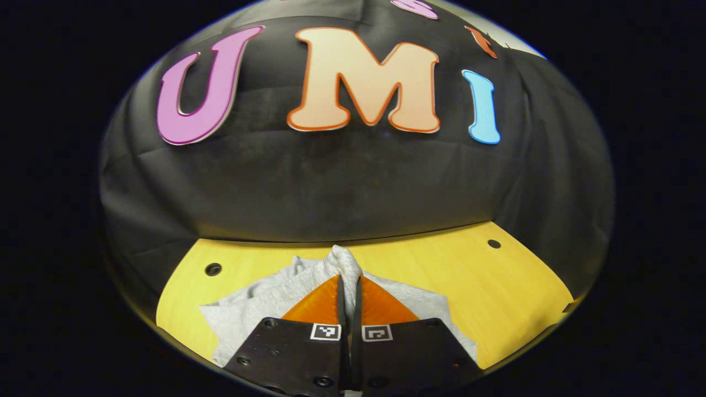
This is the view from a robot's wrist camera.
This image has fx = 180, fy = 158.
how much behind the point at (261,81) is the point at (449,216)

~277 mm.

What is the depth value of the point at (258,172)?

~332 mm.

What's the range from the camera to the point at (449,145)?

~391 mm.

